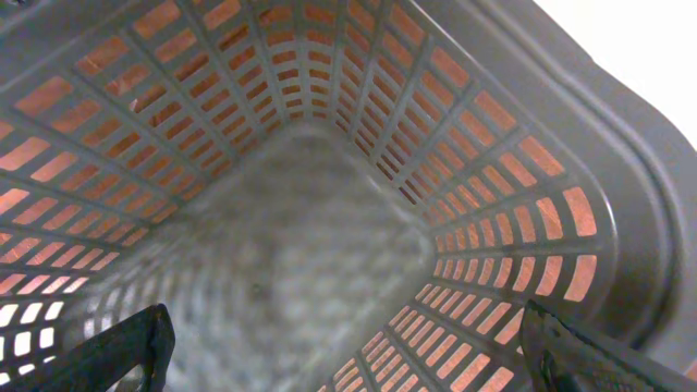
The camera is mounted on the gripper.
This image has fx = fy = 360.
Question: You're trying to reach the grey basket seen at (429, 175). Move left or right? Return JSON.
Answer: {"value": "right"}

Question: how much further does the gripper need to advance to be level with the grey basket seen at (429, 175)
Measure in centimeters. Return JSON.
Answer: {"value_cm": 21}

